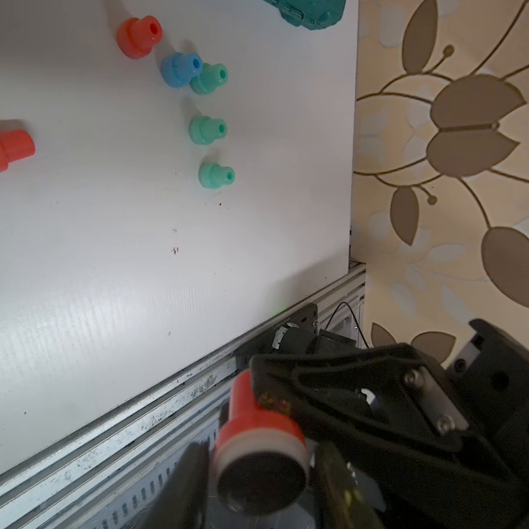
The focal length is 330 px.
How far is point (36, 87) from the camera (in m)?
0.24
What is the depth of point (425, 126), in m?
0.60
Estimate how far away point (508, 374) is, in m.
0.13
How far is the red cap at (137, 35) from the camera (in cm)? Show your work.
True size: about 4.0 cm
Edges: (122, 51), (155, 18)
Size in pixels = sqrt((155 - 122)^2 + (51 - 18)^2) = 47 px
Depth = focal length * true size / size in pixels = 330 * 4.0 / 47 = 28.1 cm
